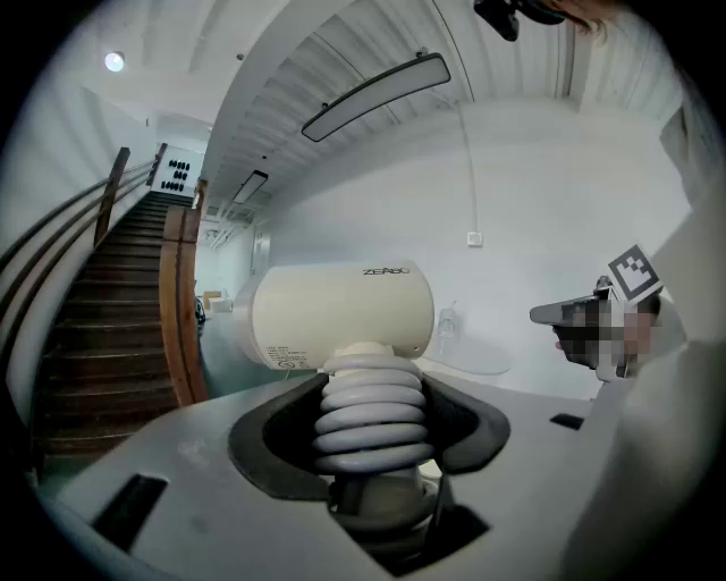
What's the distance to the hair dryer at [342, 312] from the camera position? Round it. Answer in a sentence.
I'd estimate 10 centimetres.
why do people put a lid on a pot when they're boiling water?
it keeps the heat in so the water boils faster.
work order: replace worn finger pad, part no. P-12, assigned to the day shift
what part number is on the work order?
the part number is P-12.
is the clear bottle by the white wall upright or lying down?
upright
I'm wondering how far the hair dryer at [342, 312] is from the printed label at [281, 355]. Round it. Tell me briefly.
roughly 5 centimetres
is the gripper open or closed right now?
closed around something
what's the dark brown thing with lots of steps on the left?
a wooden staircase
